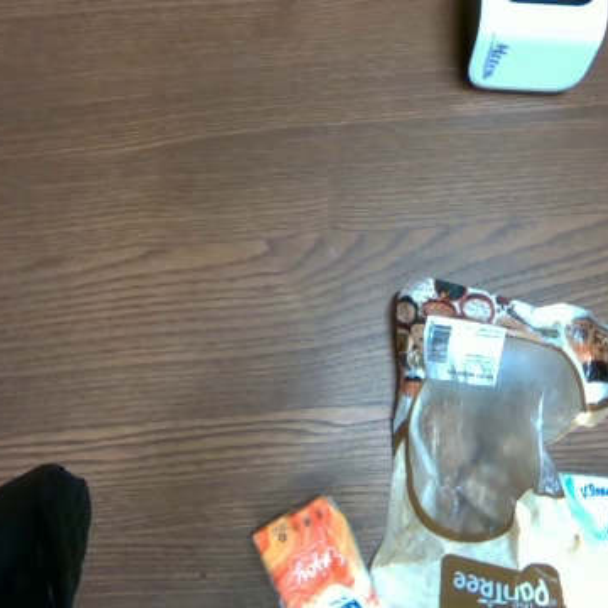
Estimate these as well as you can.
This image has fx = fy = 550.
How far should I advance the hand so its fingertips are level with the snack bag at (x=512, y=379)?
Approx. 19.2 cm
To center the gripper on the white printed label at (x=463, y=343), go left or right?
Right
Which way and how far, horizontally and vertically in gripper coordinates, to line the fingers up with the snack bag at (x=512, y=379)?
9.7 cm to the right, 10.3 cm down
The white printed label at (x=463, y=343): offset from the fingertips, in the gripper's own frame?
7.1 cm to the right, 9.1 cm down, 21.2 cm forward
